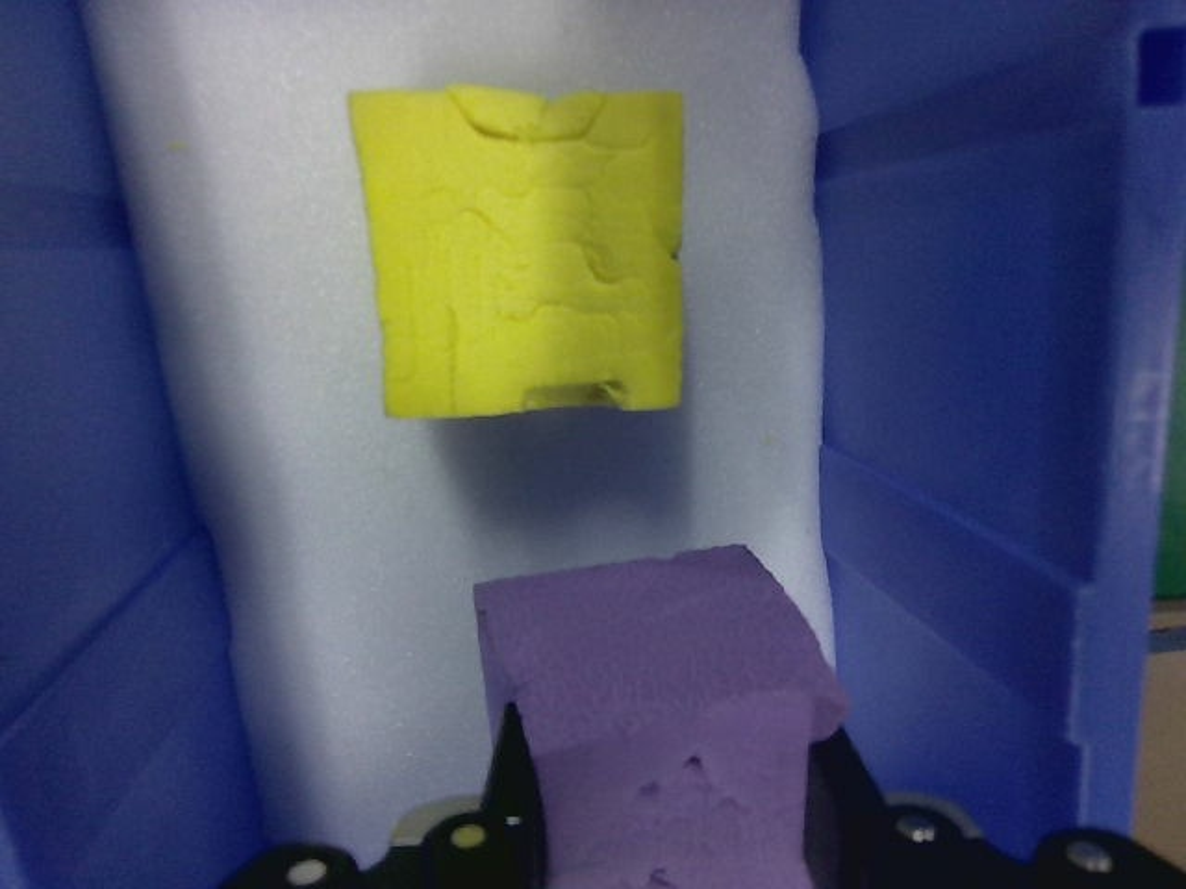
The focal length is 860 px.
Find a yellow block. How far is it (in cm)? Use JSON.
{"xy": [529, 250], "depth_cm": 16.1}
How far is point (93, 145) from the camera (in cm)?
18.9
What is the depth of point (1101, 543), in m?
0.140
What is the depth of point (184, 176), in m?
0.201
